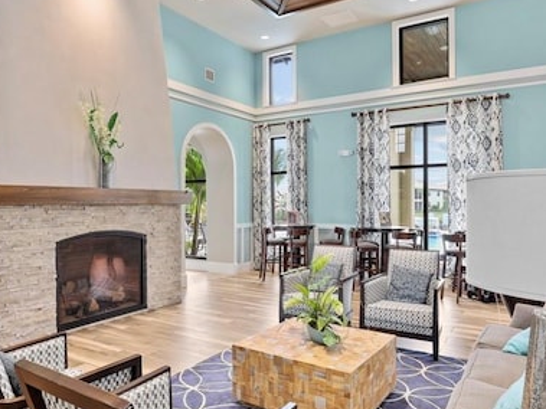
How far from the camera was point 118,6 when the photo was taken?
5419 mm

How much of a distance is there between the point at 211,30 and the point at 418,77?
3.74m

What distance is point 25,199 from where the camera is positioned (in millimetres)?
4159

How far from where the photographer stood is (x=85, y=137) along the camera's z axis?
4886 mm

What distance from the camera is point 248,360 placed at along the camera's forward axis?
2.98m

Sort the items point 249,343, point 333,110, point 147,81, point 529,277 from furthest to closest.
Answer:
point 333,110 > point 147,81 > point 249,343 > point 529,277

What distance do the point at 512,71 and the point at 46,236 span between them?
6.90 m

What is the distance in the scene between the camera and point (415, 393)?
329 cm

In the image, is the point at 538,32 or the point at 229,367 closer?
the point at 229,367

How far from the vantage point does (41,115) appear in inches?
176

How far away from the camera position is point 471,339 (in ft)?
15.1

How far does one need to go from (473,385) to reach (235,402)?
156cm

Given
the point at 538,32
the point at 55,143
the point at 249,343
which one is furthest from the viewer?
the point at 538,32

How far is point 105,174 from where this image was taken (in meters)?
5.03

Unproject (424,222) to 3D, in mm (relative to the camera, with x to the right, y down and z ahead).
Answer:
(2580, 311, 7812)

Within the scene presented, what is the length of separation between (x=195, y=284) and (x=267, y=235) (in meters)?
1.88

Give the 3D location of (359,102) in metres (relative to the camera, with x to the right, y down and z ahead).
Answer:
(1.56, -1.86, 8.26)

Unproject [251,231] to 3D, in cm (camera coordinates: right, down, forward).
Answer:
(-46, 54, 899)

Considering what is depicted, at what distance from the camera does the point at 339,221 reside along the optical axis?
27.7ft

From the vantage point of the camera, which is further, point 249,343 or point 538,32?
point 538,32

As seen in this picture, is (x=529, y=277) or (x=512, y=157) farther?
(x=512, y=157)

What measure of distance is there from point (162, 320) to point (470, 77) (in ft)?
19.7

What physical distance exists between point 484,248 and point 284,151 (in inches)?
327
